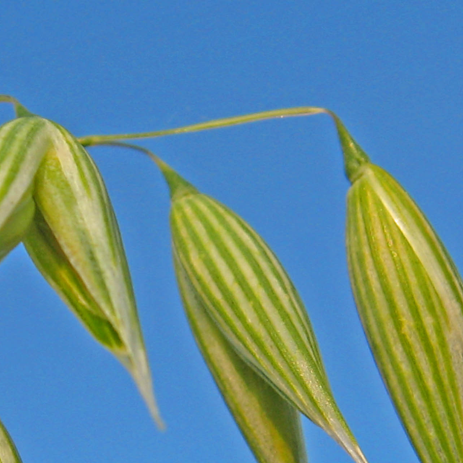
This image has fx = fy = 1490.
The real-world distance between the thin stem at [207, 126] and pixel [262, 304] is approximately 1 cm.
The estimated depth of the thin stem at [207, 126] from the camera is 8 cm.
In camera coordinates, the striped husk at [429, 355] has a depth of 7 cm.
